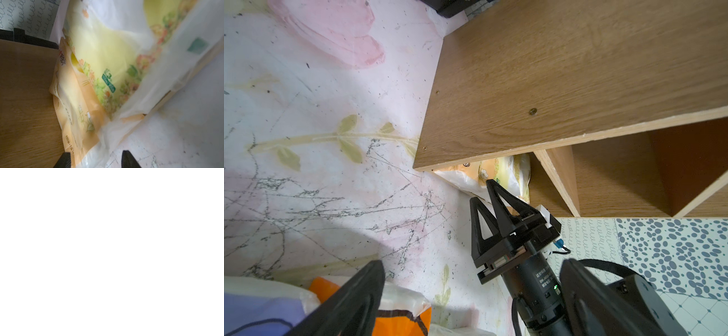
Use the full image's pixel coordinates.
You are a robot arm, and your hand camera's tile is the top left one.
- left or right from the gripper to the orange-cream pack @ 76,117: left
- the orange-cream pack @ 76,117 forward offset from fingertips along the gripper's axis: 1.4 inches
